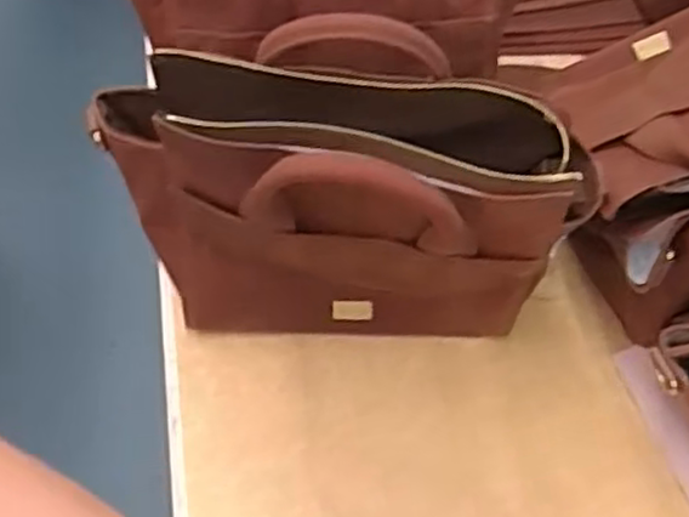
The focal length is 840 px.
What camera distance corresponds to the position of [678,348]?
460 millimetres

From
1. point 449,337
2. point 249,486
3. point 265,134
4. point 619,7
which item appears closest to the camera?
point 265,134

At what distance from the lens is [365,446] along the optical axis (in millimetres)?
576

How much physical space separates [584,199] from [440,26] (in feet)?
0.676

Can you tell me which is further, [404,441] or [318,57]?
[404,441]

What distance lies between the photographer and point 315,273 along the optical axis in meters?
0.579

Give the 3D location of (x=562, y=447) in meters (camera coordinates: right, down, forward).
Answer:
(0.153, 0.132, 0.591)

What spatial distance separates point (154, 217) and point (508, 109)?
231 millimetres

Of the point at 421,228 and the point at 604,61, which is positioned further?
the point at 604,61

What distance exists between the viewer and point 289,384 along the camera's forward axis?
60.2cm

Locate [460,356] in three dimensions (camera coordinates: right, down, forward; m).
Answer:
(0.086, 0.072, 0.625)

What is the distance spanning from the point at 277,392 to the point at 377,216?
0.598ft

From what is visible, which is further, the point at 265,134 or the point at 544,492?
the point at 544,492

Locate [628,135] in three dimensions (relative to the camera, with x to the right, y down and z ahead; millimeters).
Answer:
(188, -81, 542)

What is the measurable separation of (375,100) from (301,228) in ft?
0.289

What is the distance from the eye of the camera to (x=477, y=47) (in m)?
0.634

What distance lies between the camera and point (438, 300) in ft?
1.939

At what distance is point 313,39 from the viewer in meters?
0.455

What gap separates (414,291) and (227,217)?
0.143 meters

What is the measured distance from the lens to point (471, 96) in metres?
0.483

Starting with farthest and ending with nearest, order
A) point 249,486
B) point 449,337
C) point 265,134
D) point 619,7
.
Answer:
point 619,7 → point 449,337 → point 249,486 → point 265,134

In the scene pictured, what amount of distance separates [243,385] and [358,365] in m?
0.081

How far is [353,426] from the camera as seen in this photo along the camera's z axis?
584mm
